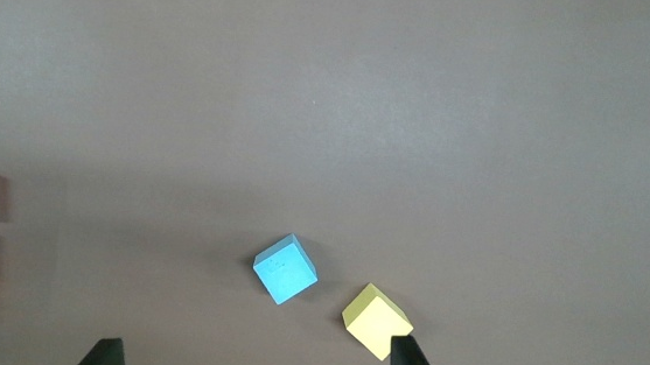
Q1. Left or right: where is the yellow cube seen at 372,318 relative to the jaws?
A1. Right.

Q2. How far is the yellow cube seen at 372,318 beyond where the jaws currently end, along the gripper axis?
A2. Around 38.5 cm.

Q3. Project the fingertip-to-light blue cube seen at 284,268 vector onto the approach axis: how long is it?
A3. Around 39.5 cm.

Q4. Estimate the left/right move needed to align the gripper with the light blue cube seen at 284,268.
A4. 0.9 cm to the right.

